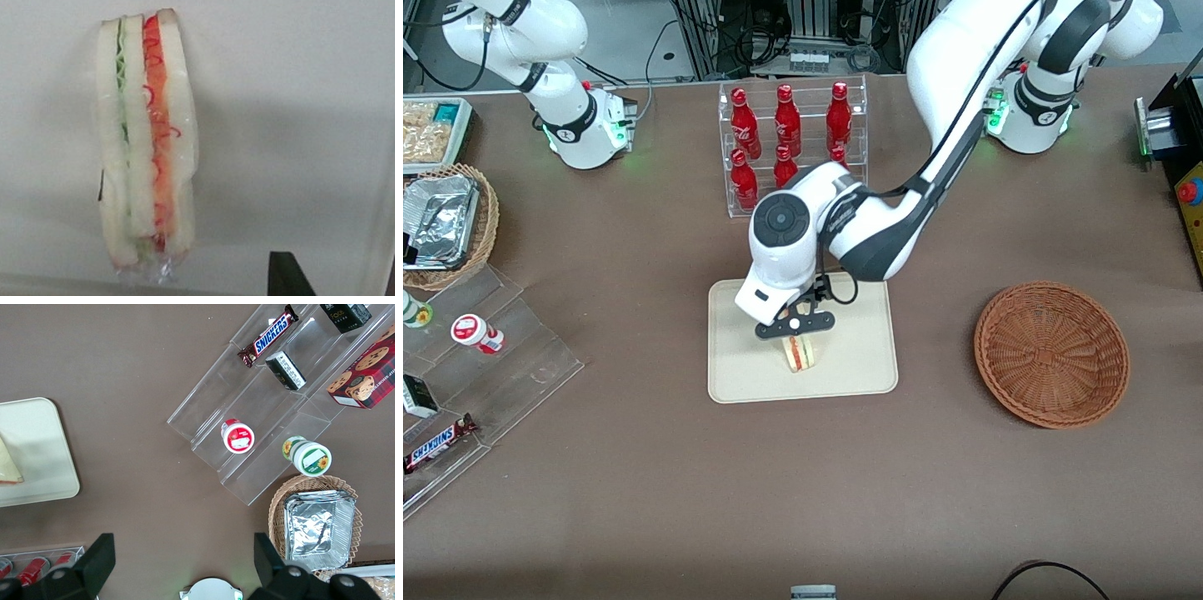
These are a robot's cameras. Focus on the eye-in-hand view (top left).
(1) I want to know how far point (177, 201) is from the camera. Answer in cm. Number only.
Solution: 24.2
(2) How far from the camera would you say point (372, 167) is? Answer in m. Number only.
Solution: 0.321
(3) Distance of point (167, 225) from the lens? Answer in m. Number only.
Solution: 0.243
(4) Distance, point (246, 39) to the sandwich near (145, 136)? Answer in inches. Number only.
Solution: 3.9
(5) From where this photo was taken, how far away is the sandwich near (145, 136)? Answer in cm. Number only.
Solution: 23.5
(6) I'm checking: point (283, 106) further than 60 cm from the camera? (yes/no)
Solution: No
